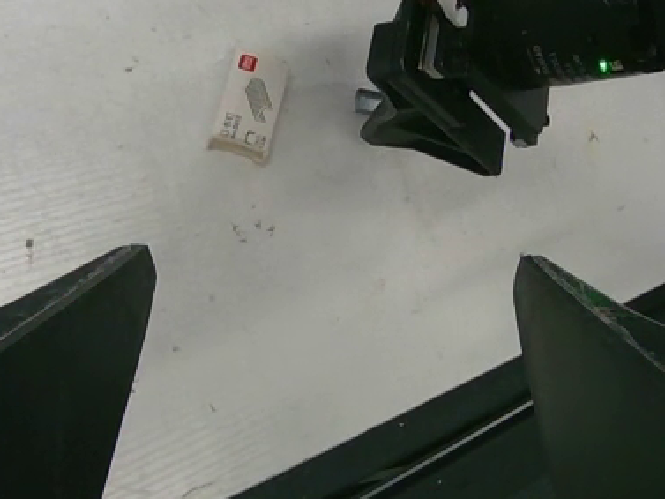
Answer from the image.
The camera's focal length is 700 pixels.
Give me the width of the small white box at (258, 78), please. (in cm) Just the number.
3
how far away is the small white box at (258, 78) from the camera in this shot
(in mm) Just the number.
355
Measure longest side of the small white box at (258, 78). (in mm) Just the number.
52
